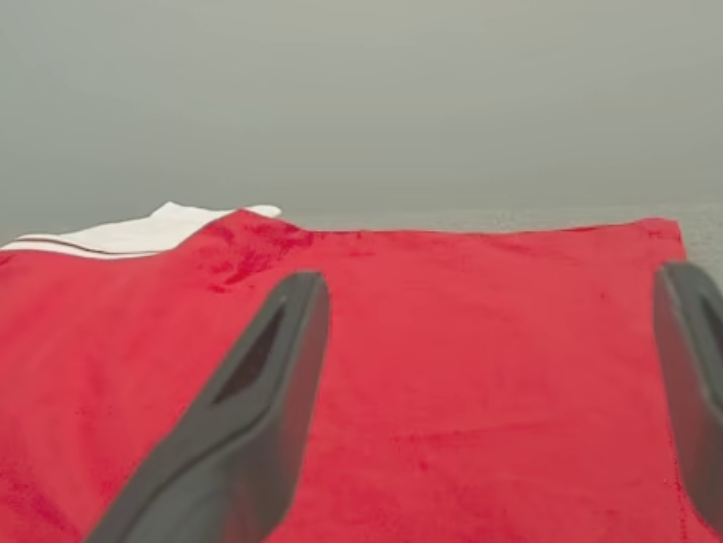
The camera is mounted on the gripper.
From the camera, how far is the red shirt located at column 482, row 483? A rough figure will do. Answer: Approx. 27 cm
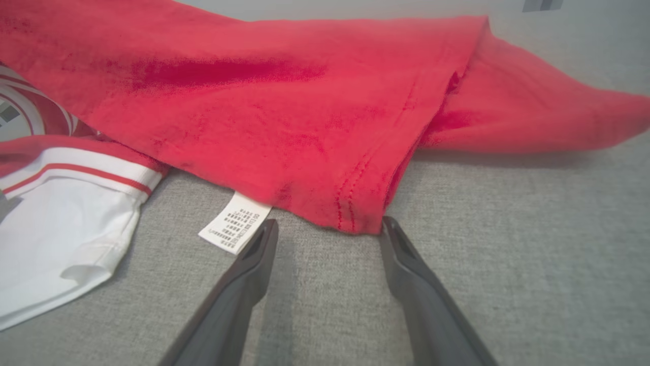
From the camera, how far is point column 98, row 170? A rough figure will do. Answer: Approx. 15 cm
